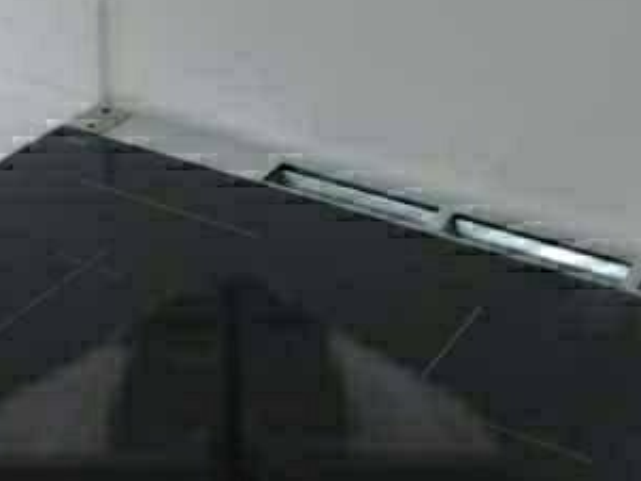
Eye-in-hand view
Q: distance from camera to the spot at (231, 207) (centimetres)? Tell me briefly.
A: About 91.0 cm from the camera.
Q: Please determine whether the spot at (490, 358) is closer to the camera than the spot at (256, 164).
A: yes
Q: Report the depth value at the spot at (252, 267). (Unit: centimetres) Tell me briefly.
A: About 85.9 cm.
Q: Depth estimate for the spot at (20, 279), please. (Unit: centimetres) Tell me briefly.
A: Approximately 81.7 cm.
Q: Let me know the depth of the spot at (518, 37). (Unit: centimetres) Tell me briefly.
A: About 87.4 cm from the camera.
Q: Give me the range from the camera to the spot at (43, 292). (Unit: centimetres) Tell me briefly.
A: Around 80.8 cm.
